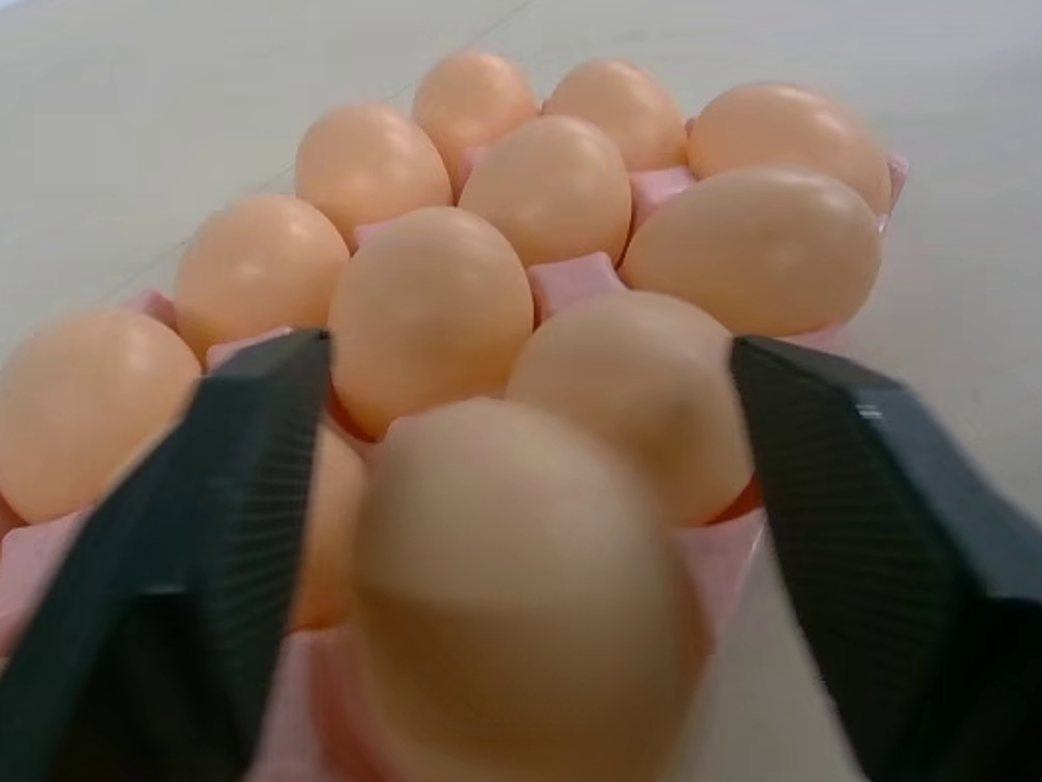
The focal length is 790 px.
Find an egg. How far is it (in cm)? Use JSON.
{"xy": [771, 247], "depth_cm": 13.4}
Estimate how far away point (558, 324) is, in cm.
12.5
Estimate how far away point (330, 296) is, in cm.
15.8
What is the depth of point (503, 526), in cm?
8.3
